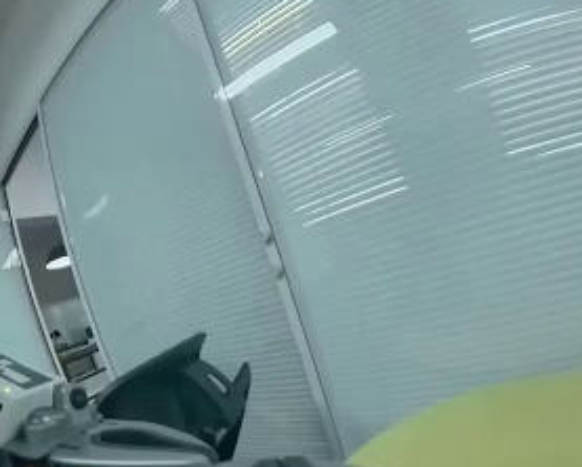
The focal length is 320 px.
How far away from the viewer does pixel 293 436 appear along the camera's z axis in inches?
33.06

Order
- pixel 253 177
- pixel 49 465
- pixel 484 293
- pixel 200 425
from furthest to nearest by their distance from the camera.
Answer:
pixel 253 177, pixel 484 293, pixel 200 425, pixel 49 465

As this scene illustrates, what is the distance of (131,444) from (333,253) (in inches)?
25.11

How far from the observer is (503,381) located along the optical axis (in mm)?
568

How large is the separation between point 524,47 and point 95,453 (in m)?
0.892

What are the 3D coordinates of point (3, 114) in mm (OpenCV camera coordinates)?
(-1945, -926, 1725)

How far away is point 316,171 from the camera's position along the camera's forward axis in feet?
2.576

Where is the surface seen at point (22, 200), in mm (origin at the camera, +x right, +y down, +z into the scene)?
(-2002, -336, 1976)

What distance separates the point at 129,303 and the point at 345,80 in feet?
3.528

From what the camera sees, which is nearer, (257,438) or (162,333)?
(257,438)

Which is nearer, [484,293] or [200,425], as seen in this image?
[200,425]

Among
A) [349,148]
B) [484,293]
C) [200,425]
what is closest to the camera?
[200,425]

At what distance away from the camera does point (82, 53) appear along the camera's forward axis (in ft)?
4.100

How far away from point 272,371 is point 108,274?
0.830 m

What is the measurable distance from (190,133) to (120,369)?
3.445ft

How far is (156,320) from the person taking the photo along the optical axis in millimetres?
1076

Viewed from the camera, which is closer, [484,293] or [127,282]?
[484,293]

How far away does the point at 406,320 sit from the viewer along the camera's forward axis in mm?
700

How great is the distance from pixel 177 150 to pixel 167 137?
0.071 m

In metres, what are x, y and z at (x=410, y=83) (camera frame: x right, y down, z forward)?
(0.259, -0.335, 0.670)

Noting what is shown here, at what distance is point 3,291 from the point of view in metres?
1.669

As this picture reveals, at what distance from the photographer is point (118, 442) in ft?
0.609

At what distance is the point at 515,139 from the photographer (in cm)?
57.8
